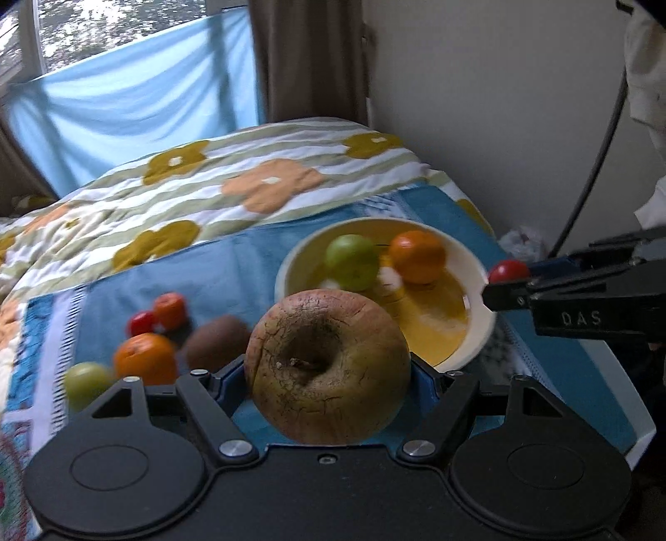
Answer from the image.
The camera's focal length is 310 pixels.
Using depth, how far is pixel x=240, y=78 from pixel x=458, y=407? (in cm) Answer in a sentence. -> The distance of pixel x=240, y=78 from pixel x=458, y=407 is about 165.3 cm.
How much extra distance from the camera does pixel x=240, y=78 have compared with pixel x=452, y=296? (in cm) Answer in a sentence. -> Pixel x=240, y=78 is farther from the camera than pixel x=452, y=296 by 94.2 cm.
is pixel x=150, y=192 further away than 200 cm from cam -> Nope.
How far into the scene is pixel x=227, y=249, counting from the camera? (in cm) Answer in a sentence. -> Measured from the camera, pixel x=227, y=249 is 36.8 cm away.
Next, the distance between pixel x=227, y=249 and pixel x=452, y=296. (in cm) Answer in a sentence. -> Measured point to point, pixel x=227, y=249 and pixel x=452, y=296 are 26.5 cm apart.
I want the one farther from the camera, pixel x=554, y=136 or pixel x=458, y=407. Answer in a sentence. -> For pixel x=554, y=136 versus pixel x=458, y=407, the deeper object is pixel x=554, y=136.
